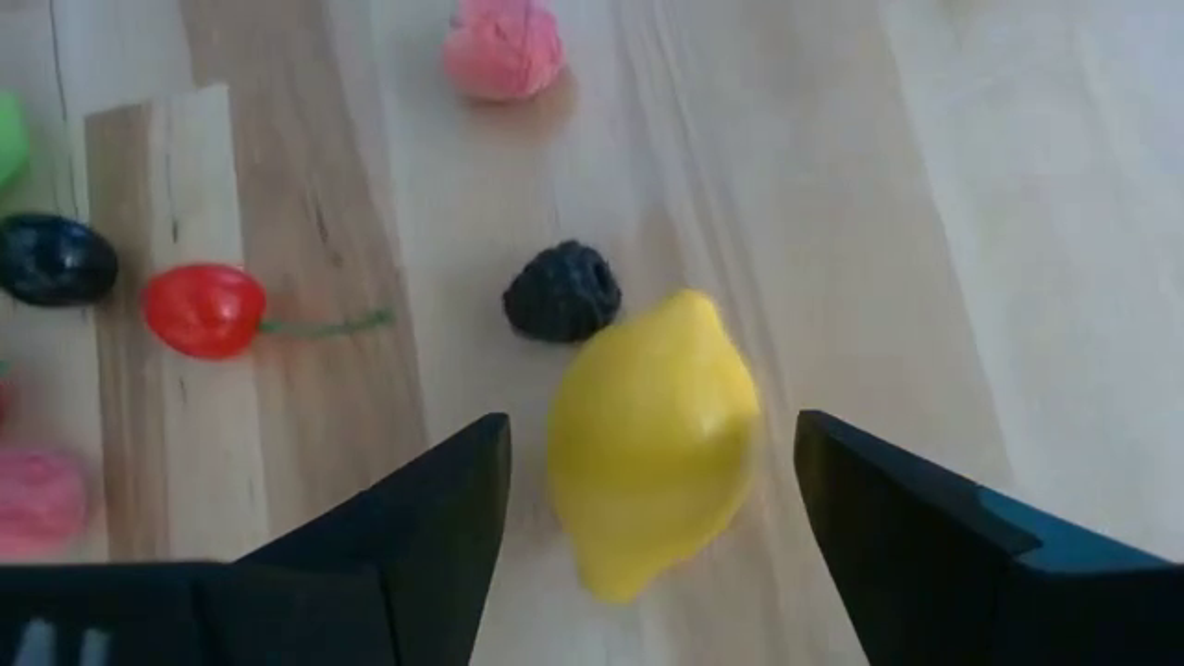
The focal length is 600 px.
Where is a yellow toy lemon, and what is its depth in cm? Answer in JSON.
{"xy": [652, 439], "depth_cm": 10.5}
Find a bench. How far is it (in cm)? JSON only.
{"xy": [962, 222], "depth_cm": 14.3}
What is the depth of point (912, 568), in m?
0.073
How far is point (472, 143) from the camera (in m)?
0.157
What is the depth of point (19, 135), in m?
0.161
